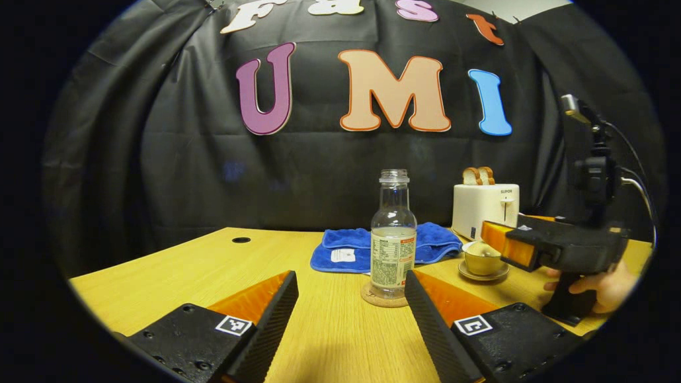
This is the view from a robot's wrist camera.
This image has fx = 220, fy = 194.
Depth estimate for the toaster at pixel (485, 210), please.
39.9 centimetres
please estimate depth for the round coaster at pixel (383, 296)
27.0 centimetres
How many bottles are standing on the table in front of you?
There is one bottle standing on the table.
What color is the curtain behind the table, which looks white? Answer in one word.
Black
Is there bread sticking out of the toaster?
Yes, there is bread sticking out of the top of the toaster.
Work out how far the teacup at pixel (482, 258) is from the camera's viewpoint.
26.1 centimetres
